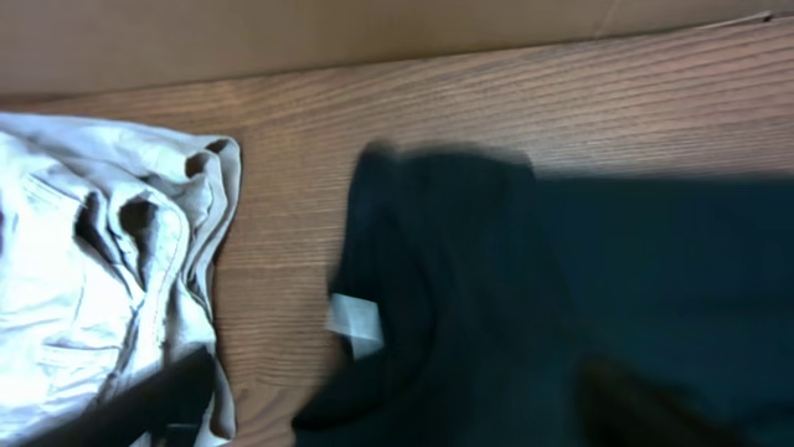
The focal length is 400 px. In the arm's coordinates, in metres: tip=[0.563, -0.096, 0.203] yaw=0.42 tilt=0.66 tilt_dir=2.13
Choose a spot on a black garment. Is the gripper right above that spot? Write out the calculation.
Black garment: pixel (539, 279)
Where the gripper would land: (426, 326)
Error right in the image: about 0.078 m
Error up in the image: about 0.032 m
Image right, in the arm's axes = (cos(yaw), sin(yaw)) = (cos(0.42), sin(0.42)) = (0.913, 0.408)
Image up, in the arm's axes = (-sin(yaw), cos(yaw)) = (-0.408, 0.913)
Move = error right * image right + error up * image up = 0.078 * (0.913, 0.408) + 0.032 * (-0.408, 0.913) = (0.058, 0.061) m
Goal = tip + move = (0.563, -0.096) + (0.058, 0.061) = (0.621, -0.035) m
Length of the move = sqrt(0.058^2 + 0.061^2) = 0.084 m
Lined up (within 0.02 m)? 0.084 >= 0.02, so no
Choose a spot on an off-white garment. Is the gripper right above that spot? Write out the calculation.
Off-white garment: pixel (119, 190)
Where the gripper would land: (426, 326)
Error right in the image: about -0.204 m
Error up in the image: about 0.088 m
Image right, in the arm's axes = (cos(yaw), sin(yaw)) = (cos(0.42), sin(0.42)) = (0.913, 0.408)
Image up, in the arm's axes = (-sin(yaw), cos(yaw)) = (-0.408, 0.913)
Move = error right * image right + error up * image up = -0.204 * (0.913, 0.408) + 0.088 * (-0.408, 0.913) = (-0.222, -0.003) m
Goal = tip + move = (0.563, -0.096) + (-0.222, -0.003) = (0.341, -0.099) m
Length of the move = sqrt((-0.222)^2 + (-0.003)^2) = 0.222 m
Lined up (within 0.02 m)? 0.222 >= 0.02, so no
